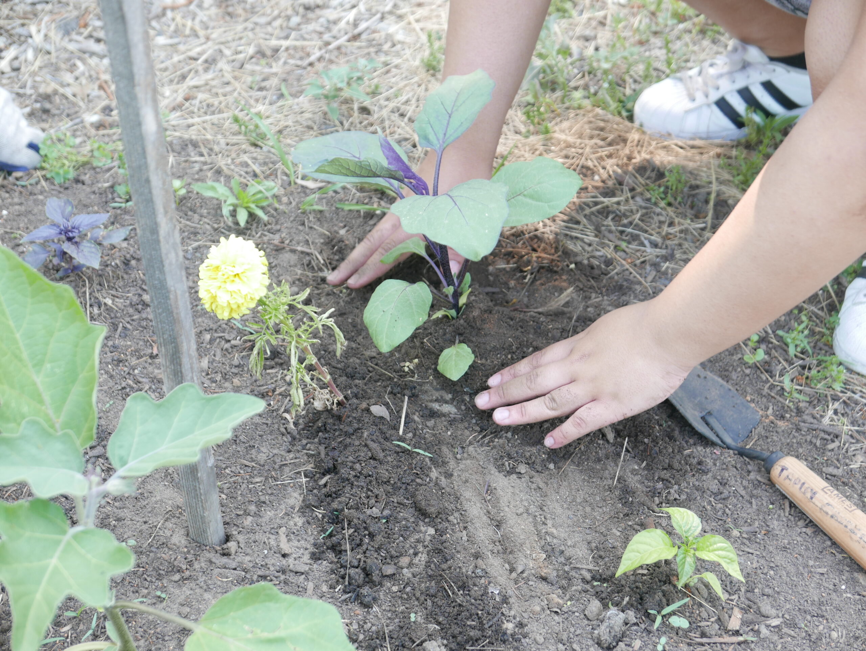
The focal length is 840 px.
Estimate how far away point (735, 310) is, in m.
0.696
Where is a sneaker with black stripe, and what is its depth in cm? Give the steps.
Pixel: (723, 96)
Endpoints: (635, 117), (808, 77)
Apparent span = √((808 - 635)² + (117 - 77)²) = 178 px
Physical span ≈ 23.5 cm
Depth = focal length × physical span / apparent span = 840 × 23.5 / 178 = 110.9 cm
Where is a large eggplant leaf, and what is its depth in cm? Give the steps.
Pixel: (174, 427)
Endpoints: (108, 452), (257, 398)
Apparent span = √((257 - 108)² + (452 - 398)²) = 158 px
Physical span ≈ 9.8 cm
Depth = focal length × physical span / apparent span = 840 × 9.8 / 158 = 52.1 cm
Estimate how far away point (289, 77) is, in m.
1.141
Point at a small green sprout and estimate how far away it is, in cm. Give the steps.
Pixel: (682, 550)
Endpoints: (629, 543), (736, 558)
Apparent span = √((736 - 629)² + (558 - 543)²) = 108 px
Physical span ≈ 8.8 cm
Depth = focal length × physical span / apparent span = 840 × 8.8 / 108 = 68.4 cm
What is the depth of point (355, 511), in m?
0.723
